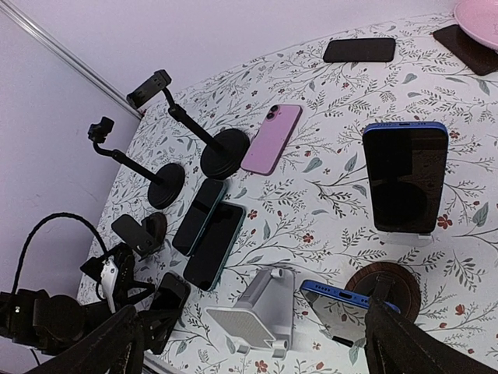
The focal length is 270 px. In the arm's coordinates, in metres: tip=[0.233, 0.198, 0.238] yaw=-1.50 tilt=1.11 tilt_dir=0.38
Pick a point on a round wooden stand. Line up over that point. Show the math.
Round wooden stand: at (389, 283)
Spot straight below the gripper: (338, 324)
Error right in the picture: about 0.042 m
Error up in the picture: about 0.036 m
Picture right, in the arm's axes = (cos(yaw), sin(yaw)) = (cos(-1.50), sin(-1.50)) = (0.071, -0.997)
Picture up, in the arm's axes = (-sin(yaw), cos(yaw)) = (0.997, 0.071)
Move = error right * picture right + error up * picture up = 0.042 * (0.071, -0.997) + 0.036 * (0.997, 0.071) = (0.039, -0.039) m
Target = tip + move = (0.233, 0.198) + (0.039, -0.039) = (0.272, 0.159) m
Length of the move = sqrt(0.039^2 + (-0.039)^2) = 0.055 m
Lined up already (within 0.02 m)? 0.055 >= 0.02, so no
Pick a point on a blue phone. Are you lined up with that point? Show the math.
Blue phone: at (342, 299)
Spot straight below the gripper: (338, 324)
Error right in the picture: about 0.018 m
Error up in the picture: about 0.013 m
Picture right, in the arm's axes = (cos(yaw), sin(yaw)) = (cos(-1.50), sin(-1.50)) = (0.071, -0.997)
Picture up, in the arm's axes = (-sin(yaw), cos(yaw)) = (0.997, 0.071)
Move = error right * picture right + error up * picture up = 0.018 * (0.071, -0.997) + 0.013 * (0.997, 0.071) = (0.014, -0.017) m
Target = tip + move = (0.233, 0.198) + (0.014, -0.017) = (0.247, 0.181) m
Length of the move = sqrt(0.014^2 + (-0.017)^2) = 0.022 m
Lined up (within 0.02 m)? 0.022 >= 0.02, so no
